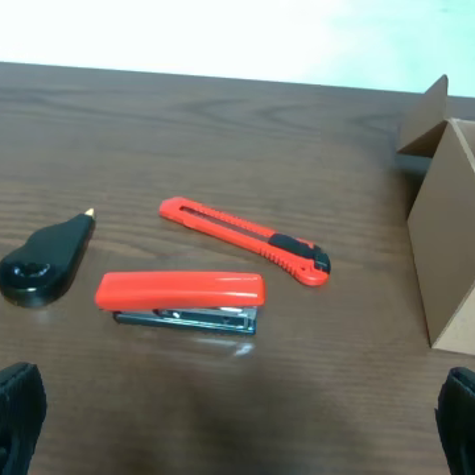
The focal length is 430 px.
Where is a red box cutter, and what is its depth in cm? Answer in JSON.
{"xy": [296, 255], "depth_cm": 32.0}
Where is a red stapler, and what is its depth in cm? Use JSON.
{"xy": [202, 301], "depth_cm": 25.5}
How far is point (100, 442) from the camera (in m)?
0.222
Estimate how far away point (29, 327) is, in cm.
27.0
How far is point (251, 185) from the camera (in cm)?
40.2
